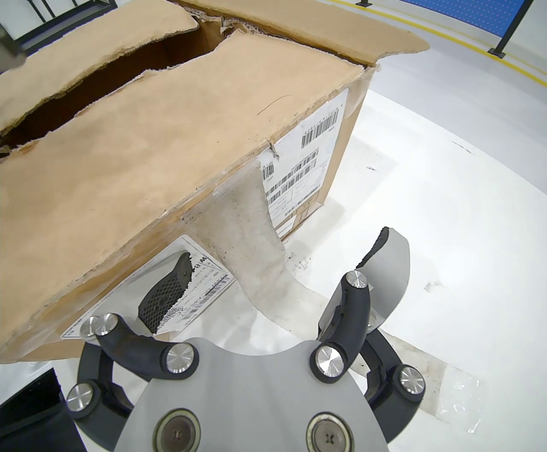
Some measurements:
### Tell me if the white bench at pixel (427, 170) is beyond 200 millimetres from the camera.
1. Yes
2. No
1. Yes

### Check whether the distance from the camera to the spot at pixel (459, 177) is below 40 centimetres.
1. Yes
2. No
1. Yes

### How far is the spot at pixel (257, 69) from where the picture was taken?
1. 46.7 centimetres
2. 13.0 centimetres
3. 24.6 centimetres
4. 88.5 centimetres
2. 13.0 centimetres

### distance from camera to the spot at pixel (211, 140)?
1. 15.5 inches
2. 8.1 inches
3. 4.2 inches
3. 4.2 inches

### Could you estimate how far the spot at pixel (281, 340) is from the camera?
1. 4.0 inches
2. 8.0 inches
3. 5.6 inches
2. 8.0 inches

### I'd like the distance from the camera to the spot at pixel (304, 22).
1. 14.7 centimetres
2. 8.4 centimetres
1. 14.7 centimetres

